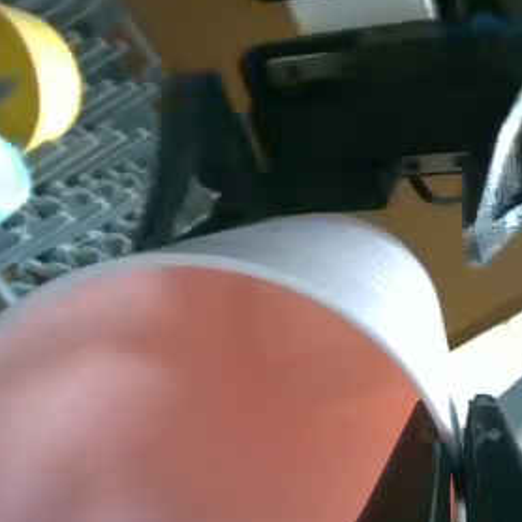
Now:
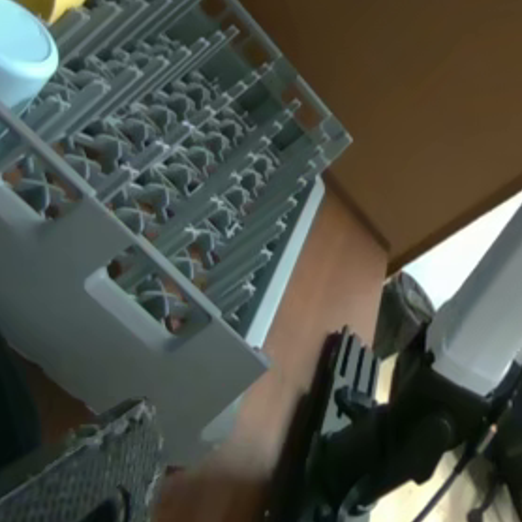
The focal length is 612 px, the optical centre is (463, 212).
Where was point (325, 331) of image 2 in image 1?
hidden
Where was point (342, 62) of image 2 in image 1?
hidden
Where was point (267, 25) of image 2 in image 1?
hidden
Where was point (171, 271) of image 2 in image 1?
hidden
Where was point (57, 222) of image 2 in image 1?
out of view
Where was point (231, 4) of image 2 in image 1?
hidden
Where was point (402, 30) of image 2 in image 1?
hidden
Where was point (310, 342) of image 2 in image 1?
hidden
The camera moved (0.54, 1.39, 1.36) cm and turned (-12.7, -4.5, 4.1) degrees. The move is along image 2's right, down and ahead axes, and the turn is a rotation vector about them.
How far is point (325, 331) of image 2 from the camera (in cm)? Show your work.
Same point in image 1: hidden, so can't triangulate
Depth by eye ≈ 65.5 cm
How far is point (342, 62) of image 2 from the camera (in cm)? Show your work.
Same point in image 1: hidden, so can't triangulate
Depth by eye ≈ 85.9 cm
